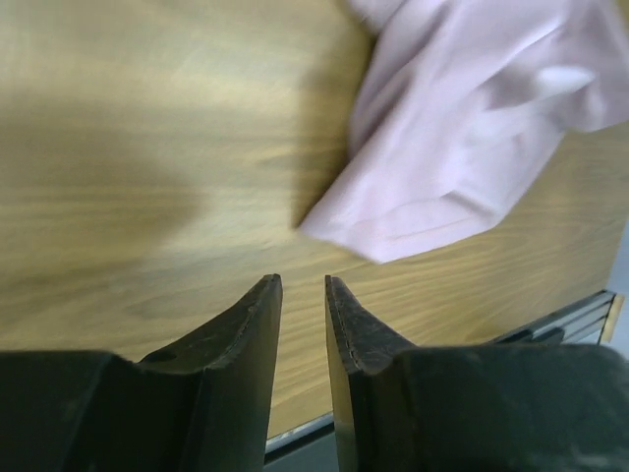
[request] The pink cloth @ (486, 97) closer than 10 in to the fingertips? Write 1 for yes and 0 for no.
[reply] 1
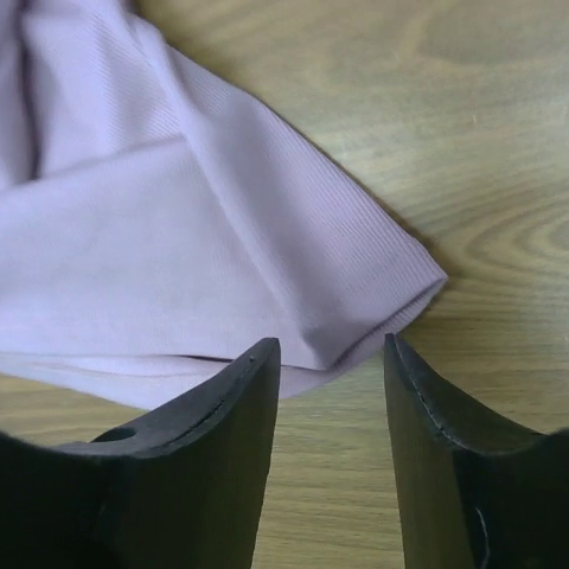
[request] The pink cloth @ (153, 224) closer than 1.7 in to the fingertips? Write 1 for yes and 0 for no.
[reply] 0
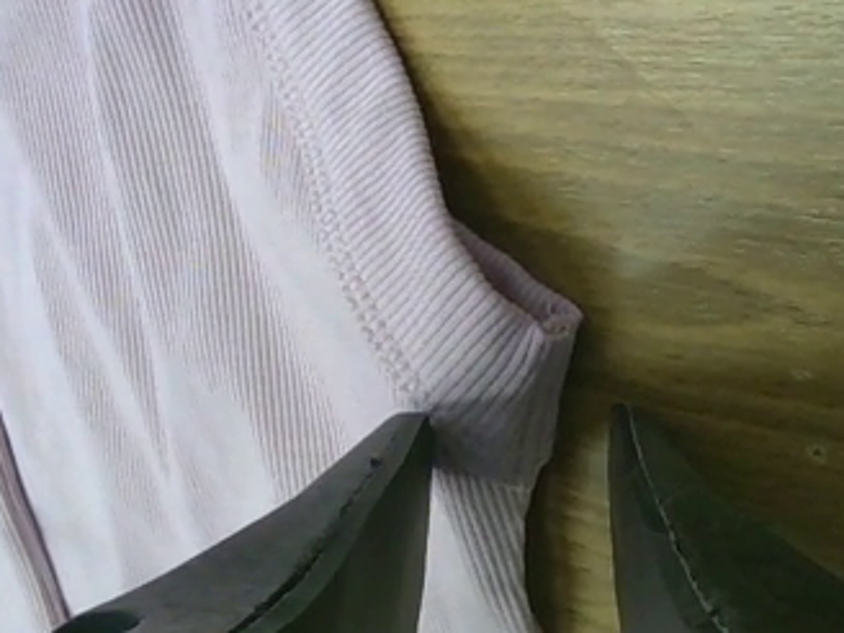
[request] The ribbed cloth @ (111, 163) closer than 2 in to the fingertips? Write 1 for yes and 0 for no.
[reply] 0
